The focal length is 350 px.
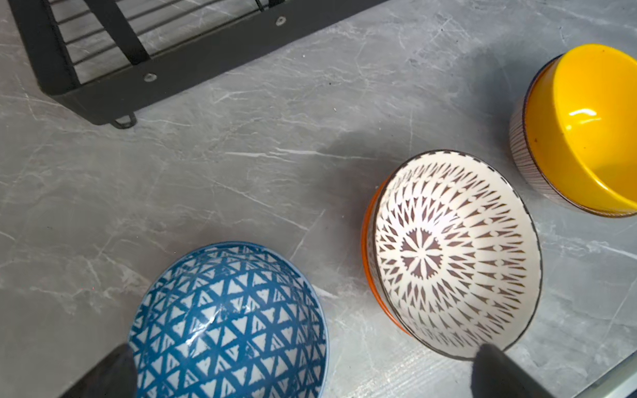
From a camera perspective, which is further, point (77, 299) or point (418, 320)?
point (77, 299)

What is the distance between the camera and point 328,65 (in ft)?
0.96

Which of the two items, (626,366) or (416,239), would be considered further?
(626,366)

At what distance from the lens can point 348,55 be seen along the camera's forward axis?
11.66 inches

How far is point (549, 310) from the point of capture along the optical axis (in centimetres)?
28.8

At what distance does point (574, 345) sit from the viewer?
28.6 centimetres

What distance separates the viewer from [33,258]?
251mm

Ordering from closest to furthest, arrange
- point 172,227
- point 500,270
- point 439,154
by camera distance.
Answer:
point 439,154, point 500,270, point 172,227

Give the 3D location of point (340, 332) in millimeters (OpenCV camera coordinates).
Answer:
(16, 93, 271)

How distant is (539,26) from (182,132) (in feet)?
1.11

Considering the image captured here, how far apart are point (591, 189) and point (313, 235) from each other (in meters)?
0.18

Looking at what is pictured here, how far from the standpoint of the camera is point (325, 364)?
21.3cm

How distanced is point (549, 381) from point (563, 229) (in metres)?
0.11

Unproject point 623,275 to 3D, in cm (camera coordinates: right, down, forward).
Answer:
(24.8, 5.7, 29.7)

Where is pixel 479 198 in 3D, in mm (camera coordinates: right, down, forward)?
(112, -1, 246)

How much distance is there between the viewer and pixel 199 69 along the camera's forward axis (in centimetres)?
24.0

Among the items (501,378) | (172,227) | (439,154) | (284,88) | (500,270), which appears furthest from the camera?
(284,88)

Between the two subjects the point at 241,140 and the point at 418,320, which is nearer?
the point at 418,320

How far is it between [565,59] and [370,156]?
14.8 cm

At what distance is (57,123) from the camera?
26.3 centimetres

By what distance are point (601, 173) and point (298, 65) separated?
0.25m

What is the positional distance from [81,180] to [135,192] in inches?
1.63

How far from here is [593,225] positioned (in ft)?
0.98
